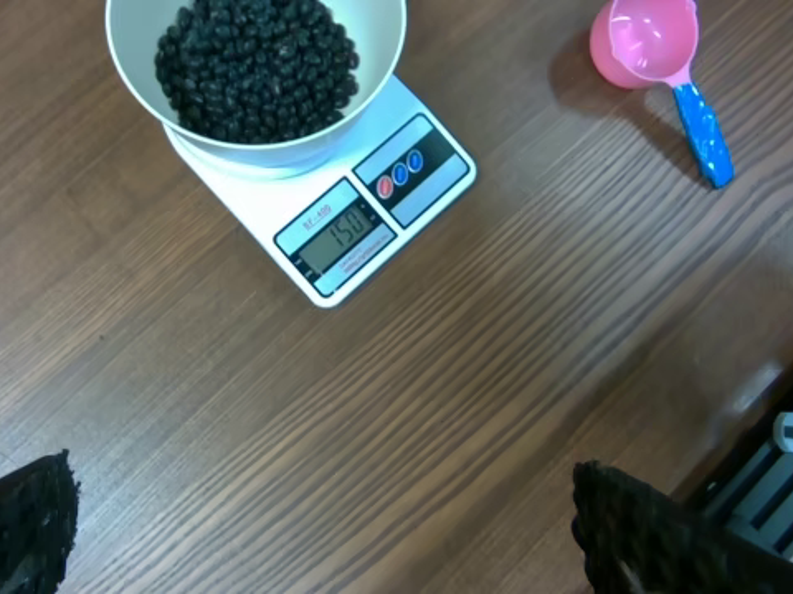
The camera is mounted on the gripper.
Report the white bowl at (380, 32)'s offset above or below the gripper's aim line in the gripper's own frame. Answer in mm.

You'd move 75 mm up.

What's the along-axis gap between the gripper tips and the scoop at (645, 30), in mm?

Around 361 mm forward.

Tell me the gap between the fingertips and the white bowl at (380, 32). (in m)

My estimate: 0.308 m.

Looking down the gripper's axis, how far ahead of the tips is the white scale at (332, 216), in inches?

11.0 in ahead.

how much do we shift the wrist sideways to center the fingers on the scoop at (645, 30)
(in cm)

Around 22.2 cm right.

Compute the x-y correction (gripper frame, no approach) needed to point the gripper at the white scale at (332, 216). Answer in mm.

Move 3 mm left and 38 mm down.

